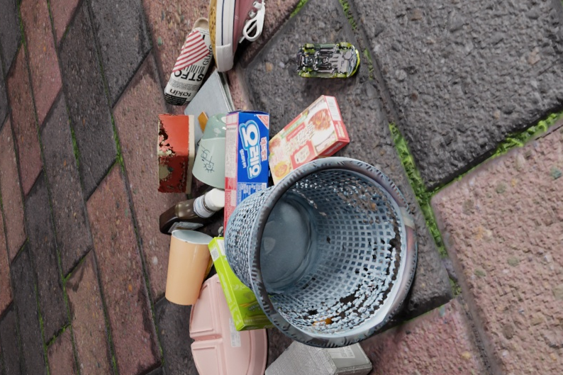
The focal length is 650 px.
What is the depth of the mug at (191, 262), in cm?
117.0
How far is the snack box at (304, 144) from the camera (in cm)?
96.5
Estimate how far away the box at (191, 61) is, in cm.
119.9
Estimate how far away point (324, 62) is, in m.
0.90
